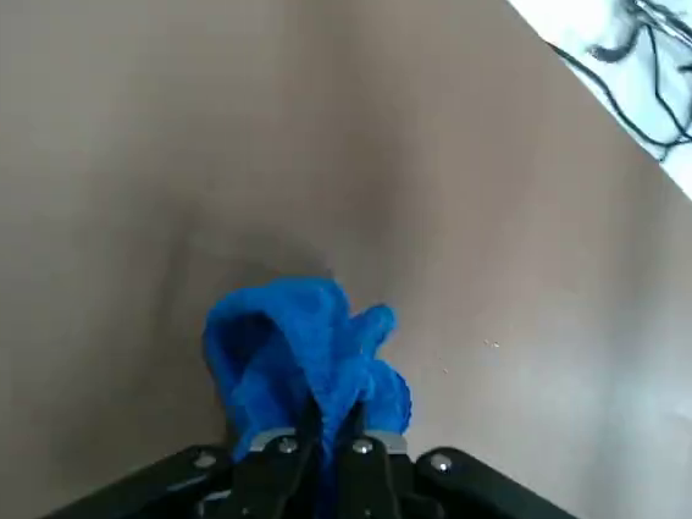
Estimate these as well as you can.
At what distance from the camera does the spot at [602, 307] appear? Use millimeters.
Roughly 422mm from the viewpoint.
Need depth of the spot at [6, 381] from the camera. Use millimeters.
Approximately 163mm.
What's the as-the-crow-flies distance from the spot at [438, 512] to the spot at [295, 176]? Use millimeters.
Approximately 166mm.
